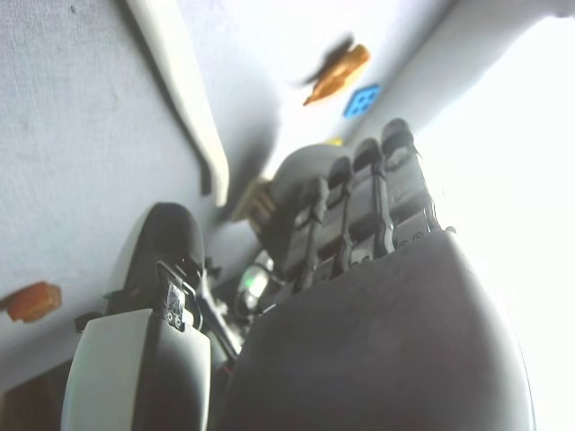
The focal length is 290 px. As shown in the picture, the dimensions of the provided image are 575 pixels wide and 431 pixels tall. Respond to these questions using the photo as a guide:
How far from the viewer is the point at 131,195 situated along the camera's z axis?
0.287 metres

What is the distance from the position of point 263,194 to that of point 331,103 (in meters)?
0.148

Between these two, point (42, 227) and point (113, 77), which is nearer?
point (113, 77)

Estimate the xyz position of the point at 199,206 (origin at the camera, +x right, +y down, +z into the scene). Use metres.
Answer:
(-0.142, -0.023, 0.393)

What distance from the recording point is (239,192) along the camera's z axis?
1.379ft

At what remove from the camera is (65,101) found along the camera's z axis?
171 millimetres

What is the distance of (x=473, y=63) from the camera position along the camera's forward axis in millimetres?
339

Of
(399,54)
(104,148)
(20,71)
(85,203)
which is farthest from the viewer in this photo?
(399,54)

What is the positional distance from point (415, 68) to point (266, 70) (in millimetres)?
239

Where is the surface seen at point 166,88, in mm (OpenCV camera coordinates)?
(-98, -97, 207)

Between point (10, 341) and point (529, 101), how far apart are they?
746 millimetres

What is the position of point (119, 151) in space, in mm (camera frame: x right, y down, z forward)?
(-146, -58, 230)

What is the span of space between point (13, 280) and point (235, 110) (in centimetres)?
27.8

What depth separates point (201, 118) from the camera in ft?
0.775

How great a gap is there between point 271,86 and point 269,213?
178 mm

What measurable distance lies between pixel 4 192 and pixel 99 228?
10.7 centimetres

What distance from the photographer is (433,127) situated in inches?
16.90

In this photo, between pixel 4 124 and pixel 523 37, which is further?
pixel 523 37

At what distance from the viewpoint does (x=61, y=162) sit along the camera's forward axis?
0.673 feet

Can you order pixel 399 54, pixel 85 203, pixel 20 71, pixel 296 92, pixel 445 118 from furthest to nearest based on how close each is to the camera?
pixel 445 118, pixel 399 54, pixel 296 92, pixel 85 203, pixel 20 71

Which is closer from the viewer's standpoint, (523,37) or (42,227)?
(42,227)

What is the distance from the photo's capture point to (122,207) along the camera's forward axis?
0.963 ft

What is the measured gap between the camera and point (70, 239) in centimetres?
28.5
